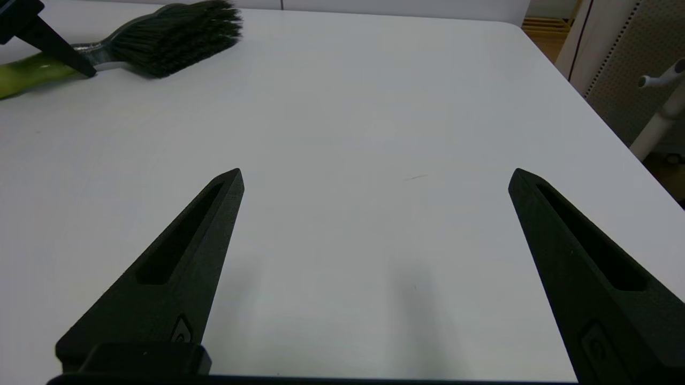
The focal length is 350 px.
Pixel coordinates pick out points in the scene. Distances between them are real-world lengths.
how far between point column 348, row 56 and point column 306, row 133 -> Around 18.2 cm, point to point.
Is point column 134, row 357 less than 10 cm out from the lens? True or false? -> True
Is point column 424, row 261 more remote from the camera than the brush at column 177, row 35? True or false? -> False
